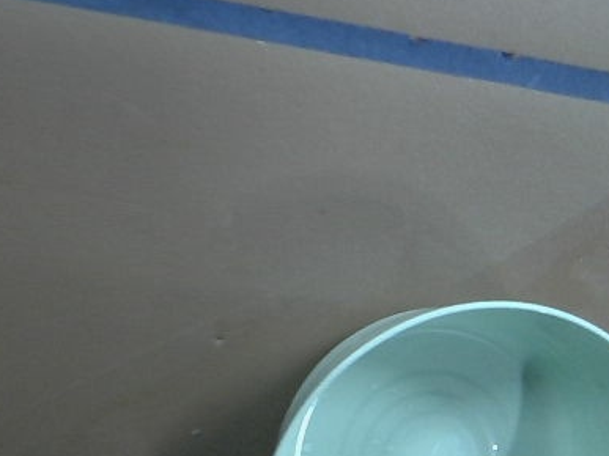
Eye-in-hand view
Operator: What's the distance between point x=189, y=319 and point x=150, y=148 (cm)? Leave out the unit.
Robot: 5.2
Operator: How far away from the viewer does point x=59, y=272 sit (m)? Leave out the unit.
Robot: 0.211
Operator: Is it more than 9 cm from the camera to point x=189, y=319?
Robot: Yes
